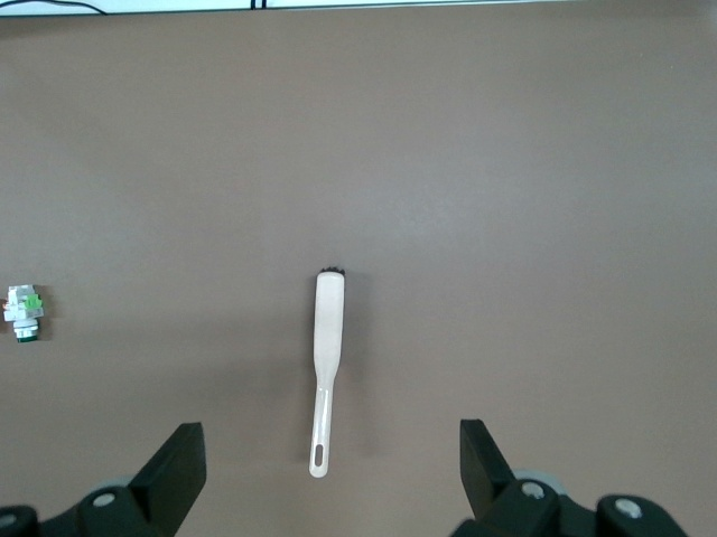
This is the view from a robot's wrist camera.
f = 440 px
Is the brush handle located at (x=325, y=394) less than 0.19 metres from where the fingers end?
Options: Yes | No
Answer:
No
